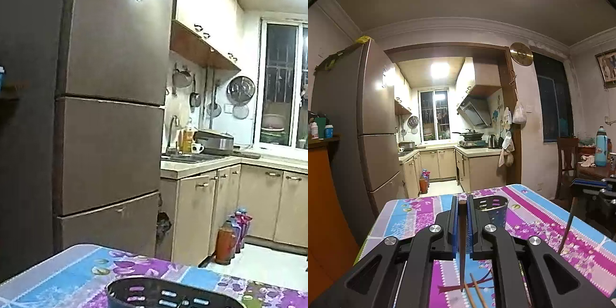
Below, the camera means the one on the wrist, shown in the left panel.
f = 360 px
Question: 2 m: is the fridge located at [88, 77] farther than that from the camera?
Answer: Nope

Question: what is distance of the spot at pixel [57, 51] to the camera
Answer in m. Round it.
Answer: It's about 1.0 m away.

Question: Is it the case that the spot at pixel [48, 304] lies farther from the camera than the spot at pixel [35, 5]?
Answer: Nope

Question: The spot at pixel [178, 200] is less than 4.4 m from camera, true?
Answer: Yep

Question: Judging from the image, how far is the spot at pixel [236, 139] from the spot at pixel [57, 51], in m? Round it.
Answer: They're about 2.8 m apart.

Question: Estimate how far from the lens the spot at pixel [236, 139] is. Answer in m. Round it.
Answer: Roughly 3.6 m from the viewpoint.

